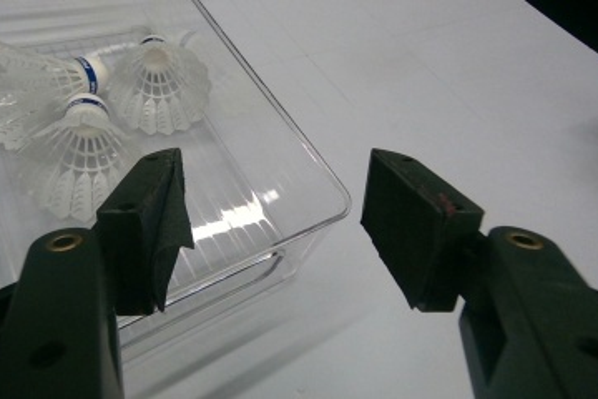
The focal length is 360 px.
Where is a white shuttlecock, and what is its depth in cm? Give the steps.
Position in the image: (160, 83)
Endpoints: (116, 70), (205, 106)
Span in the image = √((205 - 116)² + (106 - 70)²) = 96 px
Real span ≈ 6.4 cm
Distance from the camera = focal length × real span / span in the image = 360 × 6.4 / 96 = 24.0 cm
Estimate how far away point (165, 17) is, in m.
0.326
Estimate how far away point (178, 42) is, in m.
0.310
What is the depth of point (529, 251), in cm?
7.0
